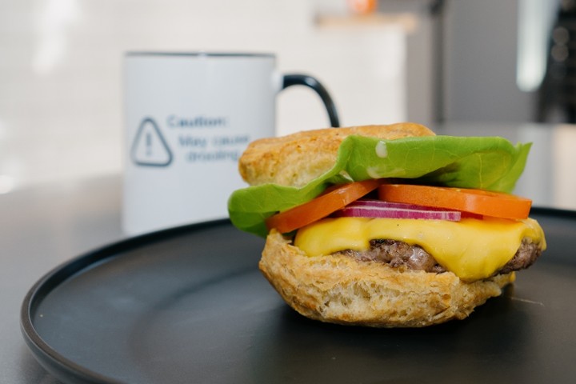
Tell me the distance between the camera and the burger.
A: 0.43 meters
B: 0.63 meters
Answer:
A
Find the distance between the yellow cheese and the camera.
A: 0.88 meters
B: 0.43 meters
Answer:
B
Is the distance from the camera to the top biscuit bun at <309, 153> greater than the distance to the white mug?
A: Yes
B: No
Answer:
B
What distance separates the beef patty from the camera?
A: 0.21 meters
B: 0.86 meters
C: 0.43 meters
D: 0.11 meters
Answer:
C
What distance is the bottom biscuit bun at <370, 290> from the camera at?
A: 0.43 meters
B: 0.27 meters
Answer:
A
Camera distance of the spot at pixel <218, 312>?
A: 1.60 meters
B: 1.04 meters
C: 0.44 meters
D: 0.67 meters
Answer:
C
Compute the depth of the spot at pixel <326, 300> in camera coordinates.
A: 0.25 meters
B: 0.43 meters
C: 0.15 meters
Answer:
B
